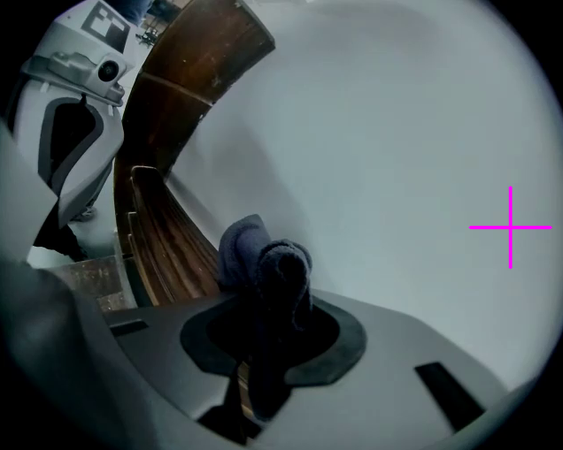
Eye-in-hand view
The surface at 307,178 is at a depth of 12.4 cm.
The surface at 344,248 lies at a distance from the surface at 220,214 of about 16.1 cm.
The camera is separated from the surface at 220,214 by 17.9 cm.
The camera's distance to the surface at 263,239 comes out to 10.2 cm.
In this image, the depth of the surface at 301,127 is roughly 12.1 cm.
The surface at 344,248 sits 11.3 cm from the camera.
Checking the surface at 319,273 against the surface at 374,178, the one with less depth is the surface at 374,178.
